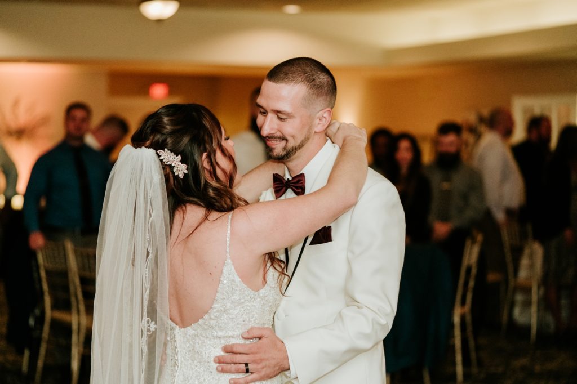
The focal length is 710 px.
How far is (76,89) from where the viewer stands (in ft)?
36.2

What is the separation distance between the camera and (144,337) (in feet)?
7.03

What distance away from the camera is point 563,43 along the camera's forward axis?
21.4 feet

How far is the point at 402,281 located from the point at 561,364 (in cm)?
181

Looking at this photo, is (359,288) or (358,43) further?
(358,43)

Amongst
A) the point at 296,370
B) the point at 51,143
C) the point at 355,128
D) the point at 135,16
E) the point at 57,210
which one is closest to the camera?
the point at 296,370

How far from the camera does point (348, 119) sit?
1050 cm

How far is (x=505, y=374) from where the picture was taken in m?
5.17

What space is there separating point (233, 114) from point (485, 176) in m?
7.09

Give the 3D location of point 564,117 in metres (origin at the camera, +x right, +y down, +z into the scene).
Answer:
(3.03, -0.82, 7.73)

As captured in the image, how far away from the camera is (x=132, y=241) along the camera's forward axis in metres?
2.18

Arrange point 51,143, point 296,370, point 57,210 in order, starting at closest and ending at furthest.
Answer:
point 296,370 → point 57,210 → point 51,143

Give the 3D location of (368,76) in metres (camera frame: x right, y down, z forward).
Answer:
(1.14, -1.65, 10.08)

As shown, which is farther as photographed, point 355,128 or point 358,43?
point 358,43

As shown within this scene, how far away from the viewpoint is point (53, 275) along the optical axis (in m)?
4.91

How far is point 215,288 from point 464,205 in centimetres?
415

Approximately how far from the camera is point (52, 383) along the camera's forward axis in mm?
4969

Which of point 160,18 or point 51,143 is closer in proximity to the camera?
point 160,18

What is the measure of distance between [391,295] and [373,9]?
601cm

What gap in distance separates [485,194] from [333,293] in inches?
196

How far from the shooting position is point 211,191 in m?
2.08

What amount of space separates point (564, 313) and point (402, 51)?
11.2ft

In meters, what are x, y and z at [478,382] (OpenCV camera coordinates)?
(1.34, 1.35, 5.00)
